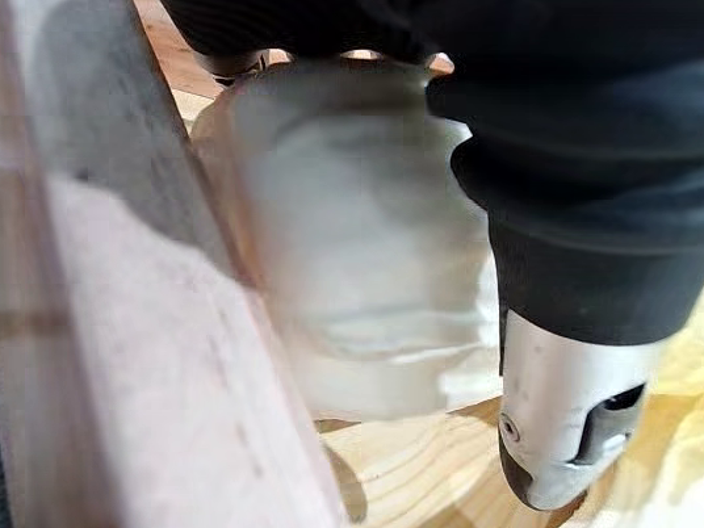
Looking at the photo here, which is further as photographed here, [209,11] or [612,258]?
[209,11]

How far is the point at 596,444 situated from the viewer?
0.229 feet

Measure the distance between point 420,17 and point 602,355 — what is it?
5.8 cm

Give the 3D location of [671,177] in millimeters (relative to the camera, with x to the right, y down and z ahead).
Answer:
(41, -11, 50)

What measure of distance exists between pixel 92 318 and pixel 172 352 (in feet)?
0.04

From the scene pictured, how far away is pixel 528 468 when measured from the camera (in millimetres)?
75

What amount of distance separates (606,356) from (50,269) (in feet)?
0.30

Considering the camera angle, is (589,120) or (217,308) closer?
(589,120)

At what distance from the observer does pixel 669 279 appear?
56 mm

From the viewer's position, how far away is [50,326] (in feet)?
0.23

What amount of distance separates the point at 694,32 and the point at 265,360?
2.67 inches

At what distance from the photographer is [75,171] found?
77mm

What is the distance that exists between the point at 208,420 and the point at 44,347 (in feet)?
0.12

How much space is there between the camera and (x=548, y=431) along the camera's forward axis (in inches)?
2.73

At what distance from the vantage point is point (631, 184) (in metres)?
0.05

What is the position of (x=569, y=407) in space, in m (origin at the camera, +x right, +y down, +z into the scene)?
(0.038, 0.025, 0.067)

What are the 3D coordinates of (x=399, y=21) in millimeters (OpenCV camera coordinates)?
(7, -37, 61)

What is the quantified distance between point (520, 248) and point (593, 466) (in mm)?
47

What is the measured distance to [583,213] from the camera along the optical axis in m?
0.05

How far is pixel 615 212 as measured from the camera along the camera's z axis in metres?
0.05
